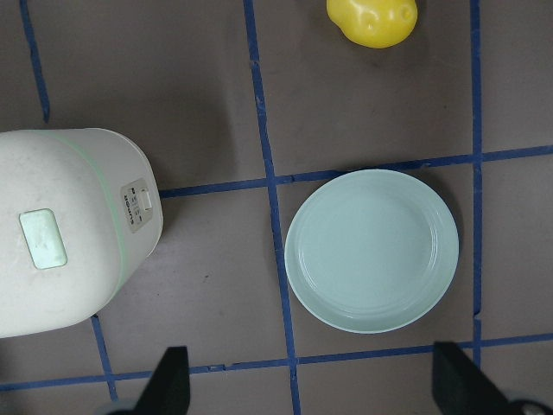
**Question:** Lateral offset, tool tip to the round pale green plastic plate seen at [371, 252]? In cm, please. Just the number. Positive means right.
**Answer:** 9.9

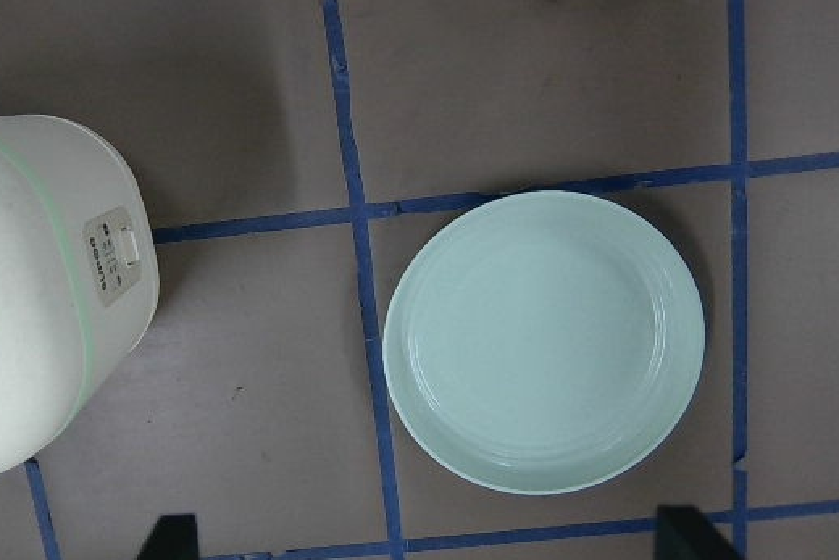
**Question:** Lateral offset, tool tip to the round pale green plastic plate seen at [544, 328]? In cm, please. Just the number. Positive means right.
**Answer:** 10.2

